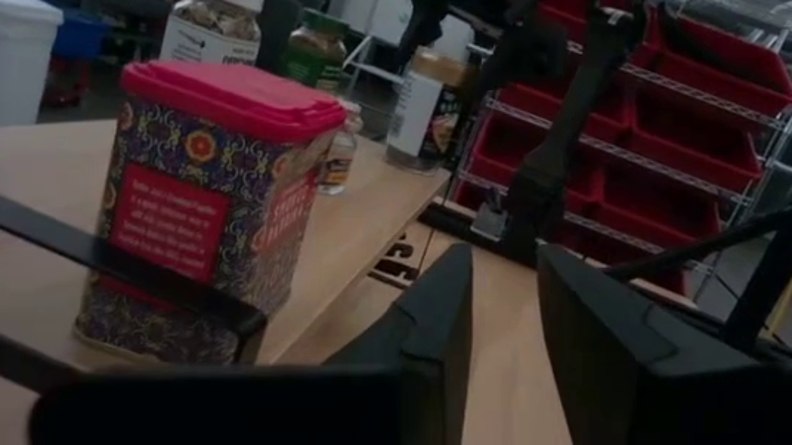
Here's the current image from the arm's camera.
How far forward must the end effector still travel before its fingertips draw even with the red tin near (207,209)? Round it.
The forward offset of the red tin near (207,209) from the gripper's fingertips along the tool axis is 2 cm.
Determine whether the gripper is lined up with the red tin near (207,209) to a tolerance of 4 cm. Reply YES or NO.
NO
